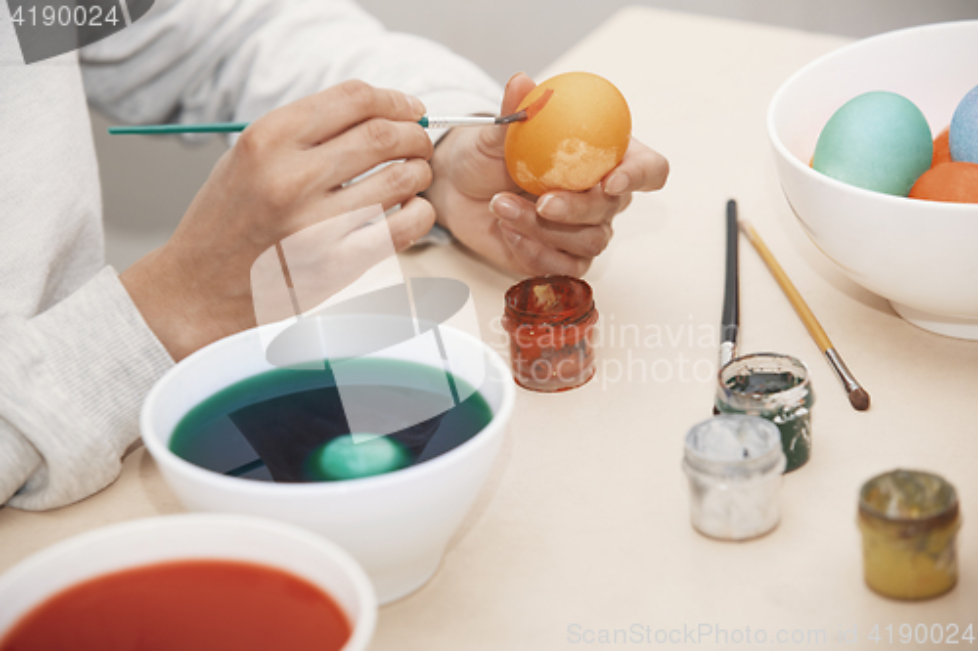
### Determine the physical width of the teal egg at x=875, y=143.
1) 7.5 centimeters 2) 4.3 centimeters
2

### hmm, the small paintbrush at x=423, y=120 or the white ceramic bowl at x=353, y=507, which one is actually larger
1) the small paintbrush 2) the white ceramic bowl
1

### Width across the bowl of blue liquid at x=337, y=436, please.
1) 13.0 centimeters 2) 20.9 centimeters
1

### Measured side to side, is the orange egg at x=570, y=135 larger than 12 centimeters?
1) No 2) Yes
1

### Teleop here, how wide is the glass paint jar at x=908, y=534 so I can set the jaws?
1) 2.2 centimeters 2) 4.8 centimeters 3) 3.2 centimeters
3

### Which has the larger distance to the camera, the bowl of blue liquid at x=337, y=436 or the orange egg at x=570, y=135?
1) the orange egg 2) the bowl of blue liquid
1

